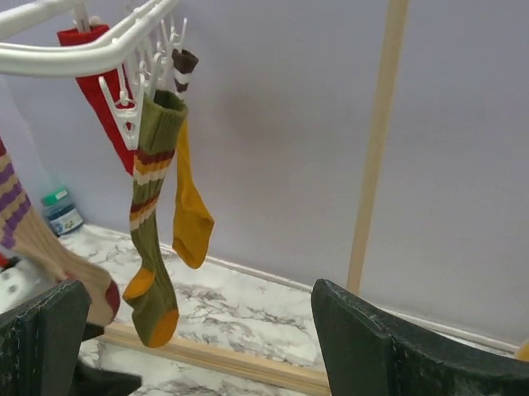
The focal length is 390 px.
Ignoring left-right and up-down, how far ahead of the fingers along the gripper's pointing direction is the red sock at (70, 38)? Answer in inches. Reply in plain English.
It's 15.6 in.

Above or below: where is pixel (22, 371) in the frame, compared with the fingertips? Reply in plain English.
In the frame, pixel (22, 371) is below the fingertips.

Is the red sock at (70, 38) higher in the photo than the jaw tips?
Yes.

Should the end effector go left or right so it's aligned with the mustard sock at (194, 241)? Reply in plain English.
Pretty sure it's left.

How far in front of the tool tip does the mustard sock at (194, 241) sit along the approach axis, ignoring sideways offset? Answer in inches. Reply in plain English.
Around 8.6 in forward.

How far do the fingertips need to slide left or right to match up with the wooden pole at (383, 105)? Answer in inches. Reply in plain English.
Maybe 4.8 in to the right.

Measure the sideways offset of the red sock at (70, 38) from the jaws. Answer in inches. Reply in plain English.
Approximately 6.3 in to the left.

